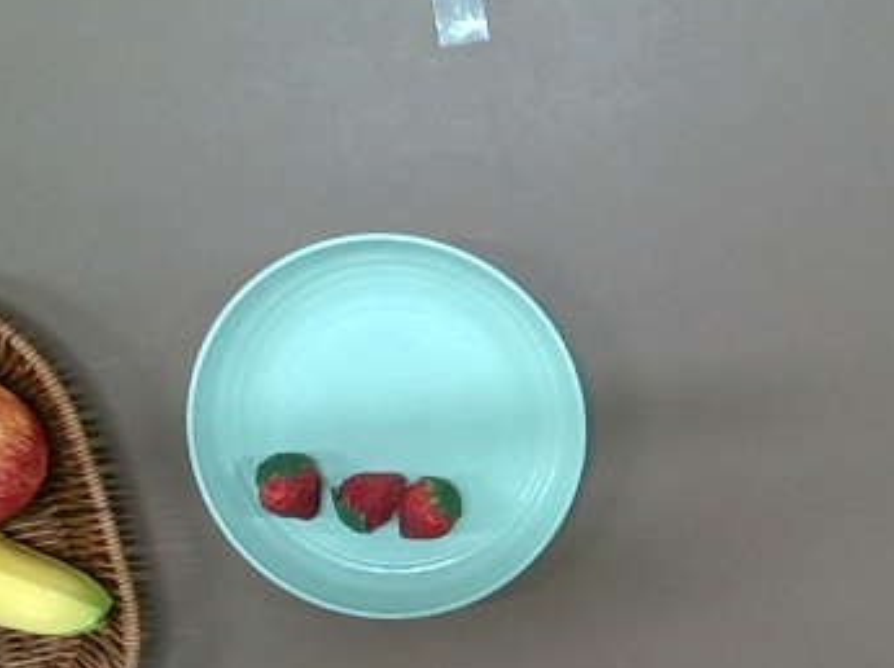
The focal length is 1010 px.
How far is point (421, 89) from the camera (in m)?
0.488
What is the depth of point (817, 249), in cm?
51.2
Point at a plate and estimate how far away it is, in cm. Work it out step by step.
Location: (392, 345)
Opposite edges: (245, 285), (527, 567)
Size in the image = √((527 - 245)² + (567 - 285)²) = 399 px
Actual size ≈ 19.9 cm
Depth = focal length × actual size / size in the image = 1010 × 19.9 / 399 = 50.4 cm
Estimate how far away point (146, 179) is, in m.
0.493
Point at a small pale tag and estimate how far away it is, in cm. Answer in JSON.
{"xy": [459, 14], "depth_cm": 48.0}
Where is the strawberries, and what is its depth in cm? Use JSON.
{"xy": [366, 503], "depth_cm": 50.9}
